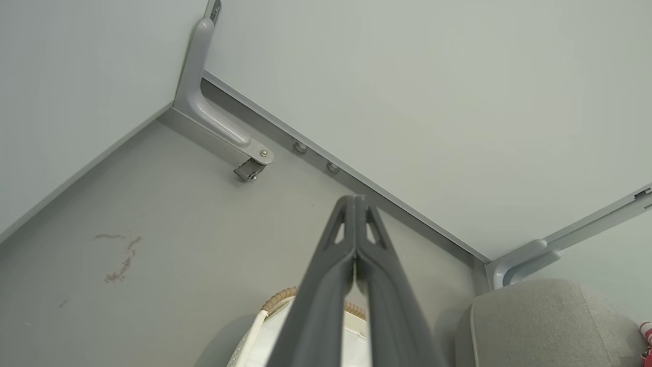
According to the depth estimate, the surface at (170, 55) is 17.6 inches from the camera.
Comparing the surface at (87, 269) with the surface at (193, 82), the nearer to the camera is the surface at (87, 269).
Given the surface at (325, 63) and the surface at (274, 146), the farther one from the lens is the surface at (274, 146).
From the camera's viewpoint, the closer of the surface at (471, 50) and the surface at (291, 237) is the surface at (471, 50).
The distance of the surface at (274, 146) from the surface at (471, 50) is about 18.9 inches.
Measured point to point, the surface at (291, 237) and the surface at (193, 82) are 13.6 inches apart.
